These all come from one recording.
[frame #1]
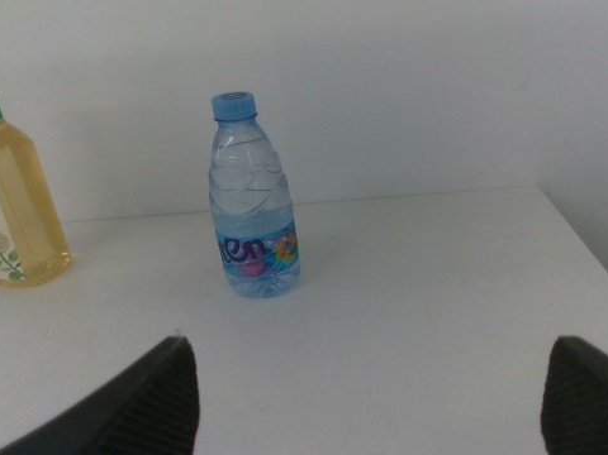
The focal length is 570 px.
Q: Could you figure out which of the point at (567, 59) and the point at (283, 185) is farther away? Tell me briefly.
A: It's the point at (567, 59).
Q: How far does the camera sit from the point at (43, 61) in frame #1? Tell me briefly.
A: I'd estimate 23.5 inches.
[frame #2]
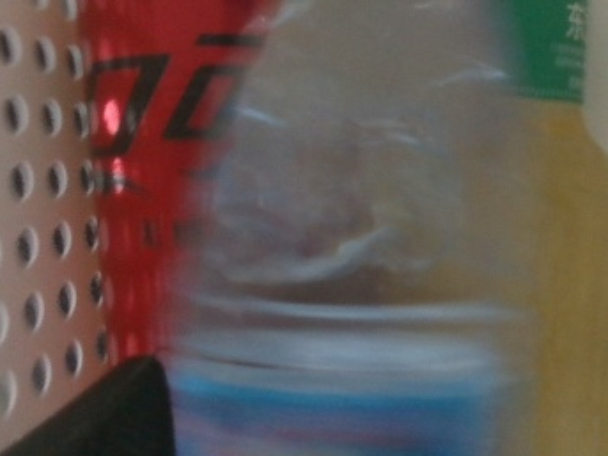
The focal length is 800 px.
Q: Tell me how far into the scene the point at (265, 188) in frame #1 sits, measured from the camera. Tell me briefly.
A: That's 17.6 inches.
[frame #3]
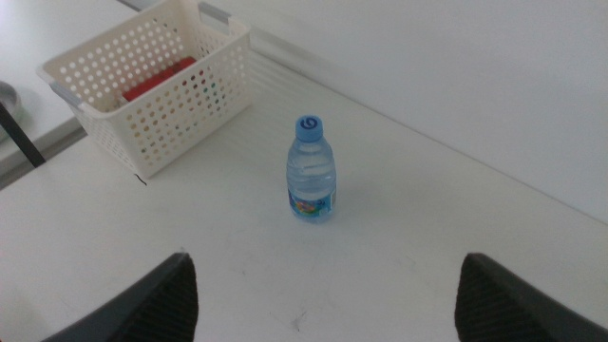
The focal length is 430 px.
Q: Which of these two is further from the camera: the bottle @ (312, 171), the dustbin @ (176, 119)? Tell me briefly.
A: It would be the dustbin.
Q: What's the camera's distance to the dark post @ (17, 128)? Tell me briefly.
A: Somewhere near 23.9 inches.
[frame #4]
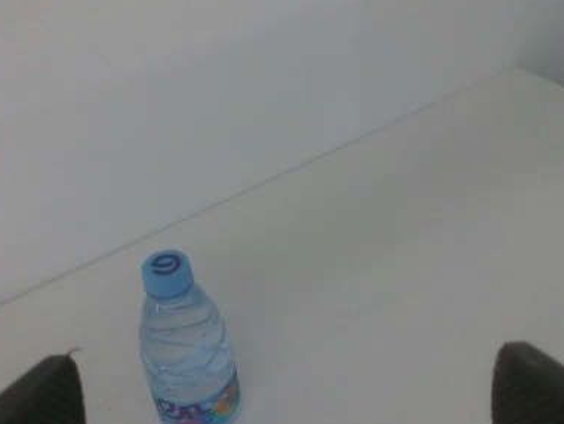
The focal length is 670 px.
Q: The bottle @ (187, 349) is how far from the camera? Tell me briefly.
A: Roughly 17.2 inches.
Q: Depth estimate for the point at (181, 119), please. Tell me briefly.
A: It's roughly 26.0 inches from the lens.
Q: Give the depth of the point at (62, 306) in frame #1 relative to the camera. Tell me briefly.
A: I'd estimate 19.5 inches.
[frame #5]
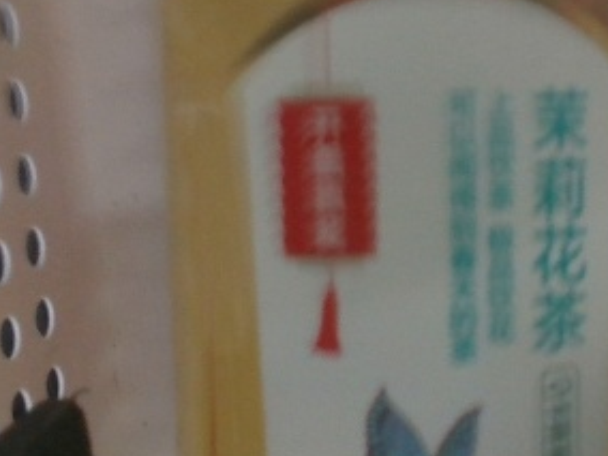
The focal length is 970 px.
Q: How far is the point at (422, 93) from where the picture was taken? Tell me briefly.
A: It's about 5.4 inches away.
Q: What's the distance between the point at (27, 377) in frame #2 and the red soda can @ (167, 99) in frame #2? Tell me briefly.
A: I get 2.9 inches.
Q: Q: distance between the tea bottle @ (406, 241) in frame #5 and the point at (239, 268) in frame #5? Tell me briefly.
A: They're about 1.0 inches apart.
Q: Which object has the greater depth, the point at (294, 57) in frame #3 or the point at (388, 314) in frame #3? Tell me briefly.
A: The point at (294, 57) in frame #3 is further away.
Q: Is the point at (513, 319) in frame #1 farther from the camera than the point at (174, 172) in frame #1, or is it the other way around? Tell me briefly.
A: The point at (174, 172) in frame #1, it's more distant.
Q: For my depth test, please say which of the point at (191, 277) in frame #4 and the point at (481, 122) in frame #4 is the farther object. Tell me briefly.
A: The point at (481, 122) in frame #4, by depth.
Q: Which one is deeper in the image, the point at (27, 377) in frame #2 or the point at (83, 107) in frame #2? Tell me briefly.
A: Farther: the point at (83, 107) in frame #2
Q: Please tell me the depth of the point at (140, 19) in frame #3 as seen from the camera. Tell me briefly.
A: I'd say 26.4 inches.
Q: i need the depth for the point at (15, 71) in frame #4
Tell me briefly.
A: Maybe 21.4 inches.
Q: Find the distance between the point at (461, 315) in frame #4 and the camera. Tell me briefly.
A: Close to 23.2 inches.
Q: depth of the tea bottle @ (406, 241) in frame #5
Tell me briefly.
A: The tea bottle @ (406, 241) in frame #5 sits about 5.5 inches away.
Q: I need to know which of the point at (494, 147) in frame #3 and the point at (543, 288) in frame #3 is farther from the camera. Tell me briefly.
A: The point at (494, 147) in frame #3 is deeper.
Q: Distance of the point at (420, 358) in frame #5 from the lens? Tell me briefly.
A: 5.6 inches or so.
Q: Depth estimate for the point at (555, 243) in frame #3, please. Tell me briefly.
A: Looks like 22.8 inches.
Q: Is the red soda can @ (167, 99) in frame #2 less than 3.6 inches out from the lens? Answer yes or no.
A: no
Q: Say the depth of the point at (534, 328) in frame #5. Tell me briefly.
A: Roughly 5.5 inches from the viewpoint.
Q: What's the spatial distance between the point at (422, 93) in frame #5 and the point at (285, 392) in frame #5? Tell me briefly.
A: It comes to 1.9 inches.
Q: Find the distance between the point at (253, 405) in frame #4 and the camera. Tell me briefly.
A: Around 21.1 inches.
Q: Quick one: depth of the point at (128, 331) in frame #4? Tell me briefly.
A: The camera is 24.0 inches from the point at (128, 331) in frame #4.
